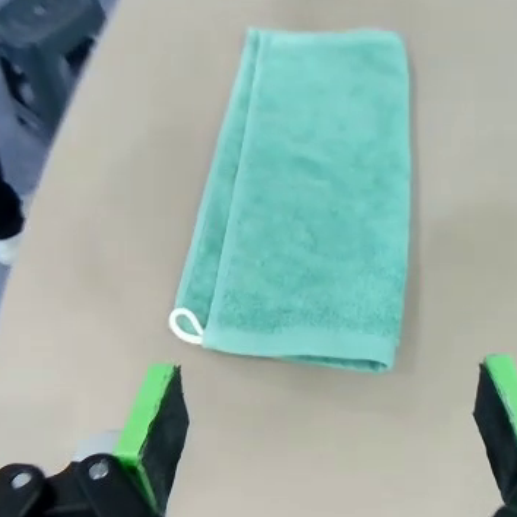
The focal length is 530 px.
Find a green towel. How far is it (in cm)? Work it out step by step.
Position in the image: (297, 262)
Edge pixels: (208, 179), (410, 205)
Size in pixels = sqrt((410 - 208)^2 + (205 - 179)^2) = 204 px
True size ≈ 17.8 cm
Depth = focal length * true size / size in pixels = 530 * 17.8 / 204 = 46.2 cm
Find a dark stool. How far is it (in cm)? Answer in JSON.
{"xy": [44, 31], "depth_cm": 114.6}
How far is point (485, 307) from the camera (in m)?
0.433
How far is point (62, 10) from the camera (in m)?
1.185
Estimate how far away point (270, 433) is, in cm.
36.8
